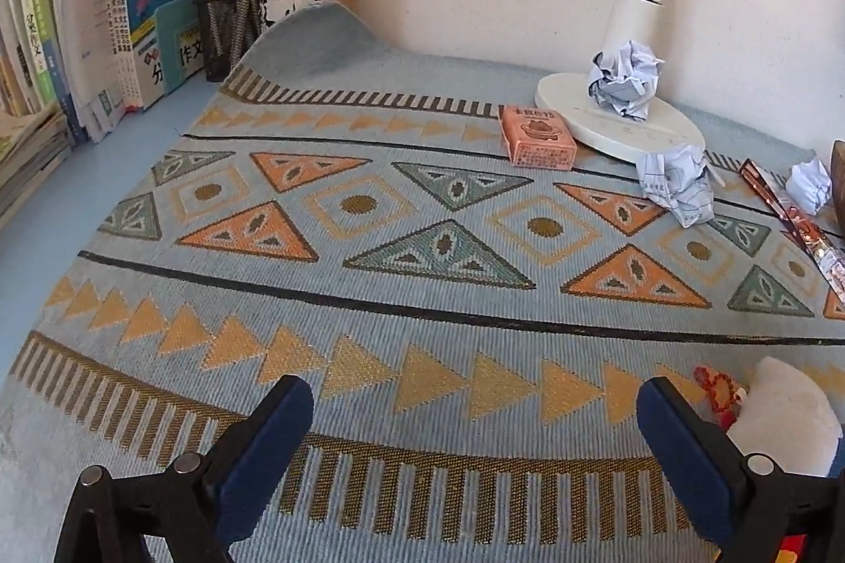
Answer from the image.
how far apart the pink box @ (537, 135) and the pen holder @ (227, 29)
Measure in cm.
Roughly 33.6 centimetres
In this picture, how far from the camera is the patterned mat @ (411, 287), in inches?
Roughly 6.7 inches
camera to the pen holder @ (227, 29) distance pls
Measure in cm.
Roughly 29.5 centimetres
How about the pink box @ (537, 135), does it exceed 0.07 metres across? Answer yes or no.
No
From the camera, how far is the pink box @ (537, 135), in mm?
Roughly 239 millimetres
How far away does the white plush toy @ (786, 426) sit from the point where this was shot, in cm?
Roughly 10.5 centimetres
